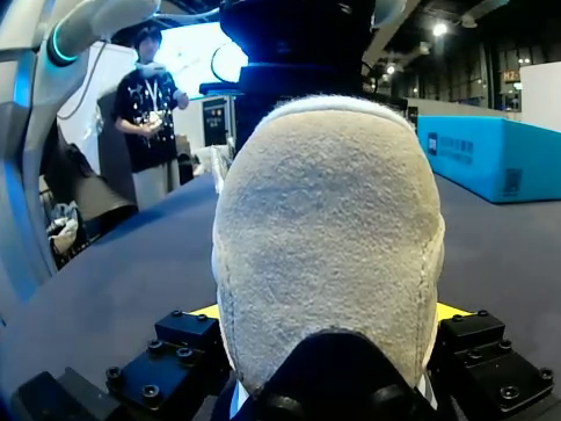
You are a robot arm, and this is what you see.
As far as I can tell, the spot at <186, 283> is 20.2 centimetres from the camera.
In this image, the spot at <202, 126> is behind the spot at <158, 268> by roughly 434.9 centimetres.
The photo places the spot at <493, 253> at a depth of 16.7 centimetres.
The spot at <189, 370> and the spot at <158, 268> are 20.2 centimetres apart.
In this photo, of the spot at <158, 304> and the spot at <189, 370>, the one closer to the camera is the spot at <189, 370>.
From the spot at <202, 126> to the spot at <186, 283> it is 495.1 centimetres.
